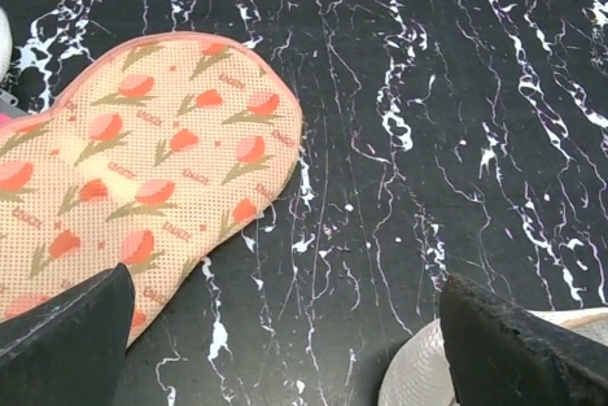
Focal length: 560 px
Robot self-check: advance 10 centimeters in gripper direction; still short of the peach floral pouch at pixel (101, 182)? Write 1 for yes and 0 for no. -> 1
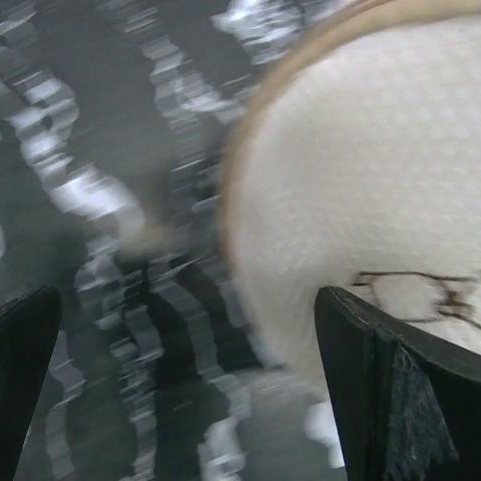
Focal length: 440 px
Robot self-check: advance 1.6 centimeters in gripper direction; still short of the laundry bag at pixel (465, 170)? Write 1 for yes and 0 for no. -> 1
